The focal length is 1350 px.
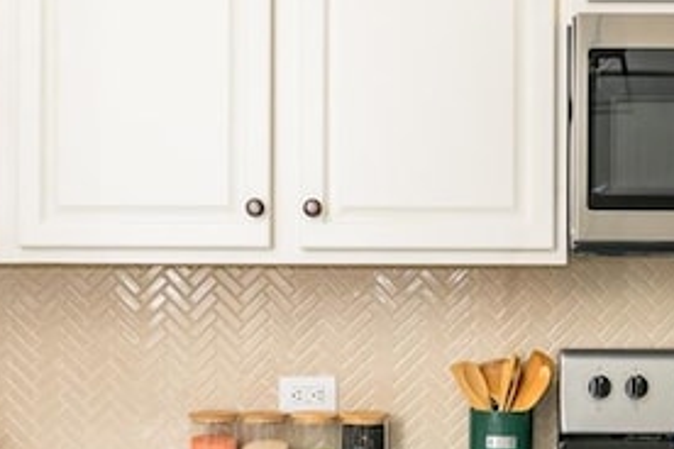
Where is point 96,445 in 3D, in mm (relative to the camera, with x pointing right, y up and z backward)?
(-502, -461, -2799)

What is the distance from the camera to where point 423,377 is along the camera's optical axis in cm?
280

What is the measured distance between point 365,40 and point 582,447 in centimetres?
93

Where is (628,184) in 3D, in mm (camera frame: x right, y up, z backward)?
(515, 71, -2404)

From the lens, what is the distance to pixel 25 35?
2484mm

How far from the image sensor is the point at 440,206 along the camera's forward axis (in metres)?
2.46

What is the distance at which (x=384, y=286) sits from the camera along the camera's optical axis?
2.81m

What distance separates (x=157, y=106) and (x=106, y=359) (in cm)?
62

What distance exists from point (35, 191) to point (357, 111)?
1.99 feet

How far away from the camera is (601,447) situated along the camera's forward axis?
2.71 meters

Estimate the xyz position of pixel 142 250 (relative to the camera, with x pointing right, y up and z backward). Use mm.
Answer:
(-356, -47, -2473)

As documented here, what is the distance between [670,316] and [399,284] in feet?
1.84

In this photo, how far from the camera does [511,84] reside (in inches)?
97.2

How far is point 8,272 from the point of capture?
2.82 meters

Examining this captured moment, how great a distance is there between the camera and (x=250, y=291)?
9.22ft

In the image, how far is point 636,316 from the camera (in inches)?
110

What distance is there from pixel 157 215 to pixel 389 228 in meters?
0.42

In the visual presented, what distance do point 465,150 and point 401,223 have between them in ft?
0.57
